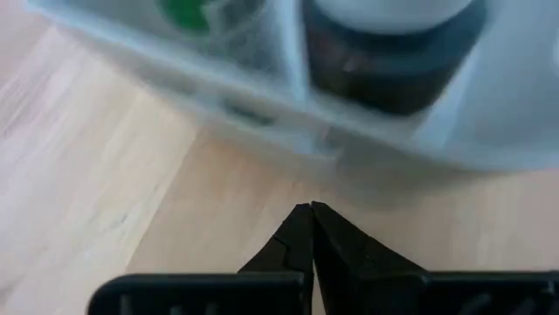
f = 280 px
Input: depth of pixel (346,270)
Output: approximately 6.5 cm
Input: depth of pixel (291,185)
Output: approximately 12.6 cm
Input: depth of pixel (272,245)
Output: approximately 7.1 cm
Input: depth of pixel (109,142)
Output: approximately 14.9 cm
Input: depth of pixel (257,190)
Output: approximately 12.7 cm
Input: depth of pixel (29,153)
Output: approximately 15.5 cm
